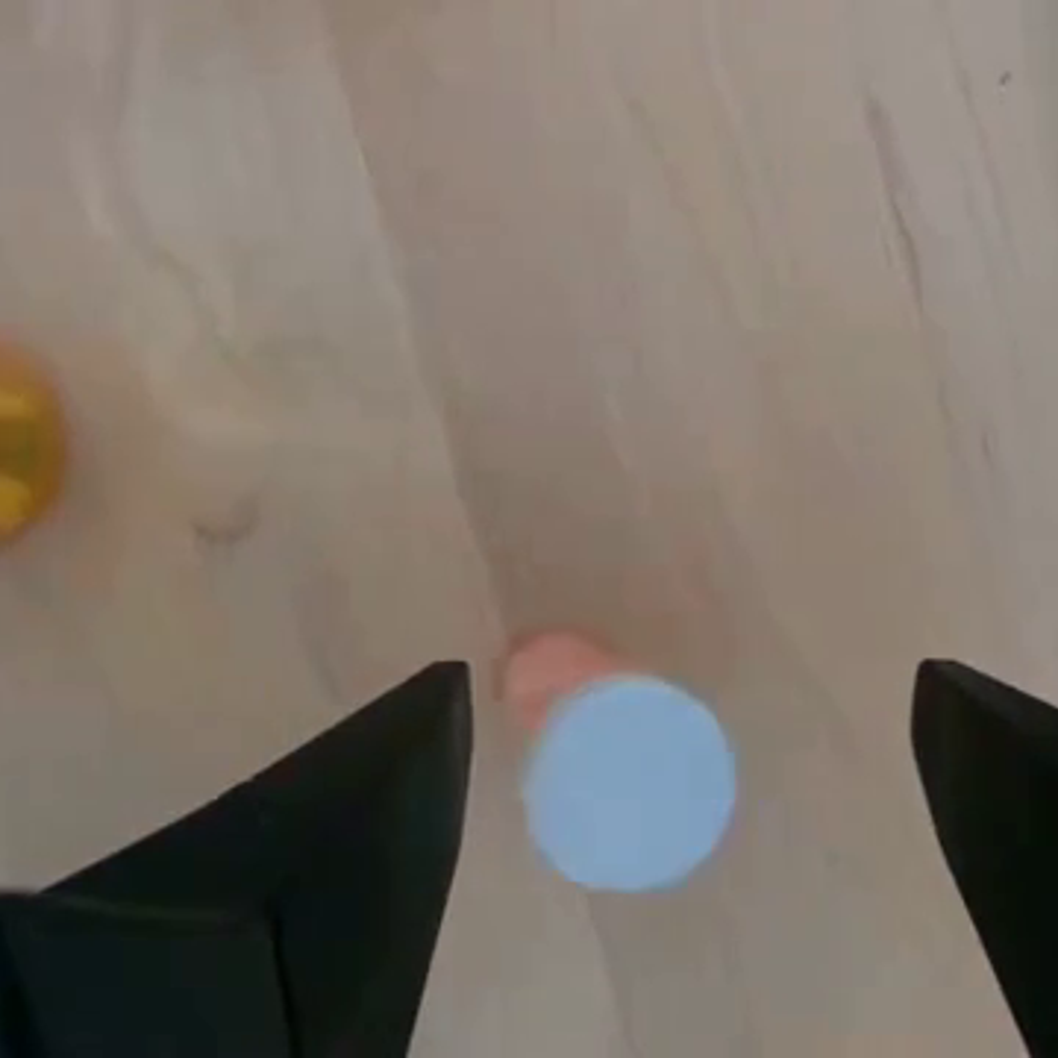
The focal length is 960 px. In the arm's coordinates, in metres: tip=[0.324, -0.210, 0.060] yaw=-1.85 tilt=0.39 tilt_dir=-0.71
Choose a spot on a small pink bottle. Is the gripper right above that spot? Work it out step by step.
Small pink bottle: pixel (630, 780)
Spot straight below the gripper: (675, 685)
Gap right in the image ≈ -0.006 m
Gap up in the image ≈ -0.011 m
Image right, in the arm's axes = (cos(yaw), sin(yaw)) = (cos(-1.85), sin(-1.85)) = (-0.276, -0.961)
Image up, in the arm's axes = (-sin(yaw), cos(yaw)) = (0.961, -0.276)
Move = gap right × image right + gap up × image up = -0.006 × (-0.276, -0.961) + (-0.011) × (0.961, -0.276) = (-0.009, 0.009) m
Target = tip + move = (0.324, -0.210) + (-0.009, 0.009) = (0.315, -0.201) m
Length of the move = √((-0.009)² + 0.009²) = 0.013 m
Lined up (within 0.02 m)? 0.013 < 0.02, so yes
